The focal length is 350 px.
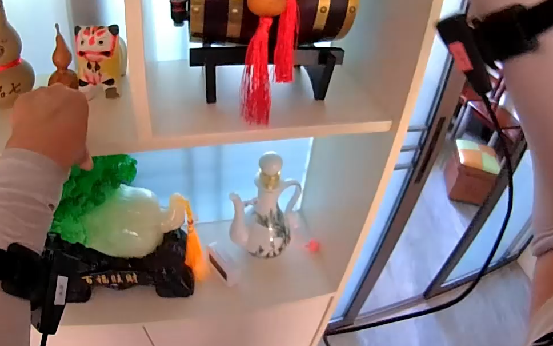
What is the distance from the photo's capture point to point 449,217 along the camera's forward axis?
2.133 metres

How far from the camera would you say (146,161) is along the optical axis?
731 millimetres

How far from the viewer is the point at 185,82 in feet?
1.779

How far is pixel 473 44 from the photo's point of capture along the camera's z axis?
0.753ft

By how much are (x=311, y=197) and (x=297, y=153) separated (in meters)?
0.110

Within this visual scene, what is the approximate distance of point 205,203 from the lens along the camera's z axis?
79.5 cm

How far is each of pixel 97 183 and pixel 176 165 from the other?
256 mm

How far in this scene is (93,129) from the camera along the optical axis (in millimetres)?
380

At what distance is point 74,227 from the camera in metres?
0.491

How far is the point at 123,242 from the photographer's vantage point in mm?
552

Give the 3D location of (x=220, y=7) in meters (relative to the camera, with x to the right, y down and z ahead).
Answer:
(-0.061, -0.178, 0.348)

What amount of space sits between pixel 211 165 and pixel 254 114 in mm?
358

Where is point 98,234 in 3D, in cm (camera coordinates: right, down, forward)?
(-29.5, 10.5, 52.7)

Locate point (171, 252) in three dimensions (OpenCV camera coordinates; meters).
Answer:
(-0.188, 0.144, 0.605)

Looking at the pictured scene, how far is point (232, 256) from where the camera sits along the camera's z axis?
0.679m
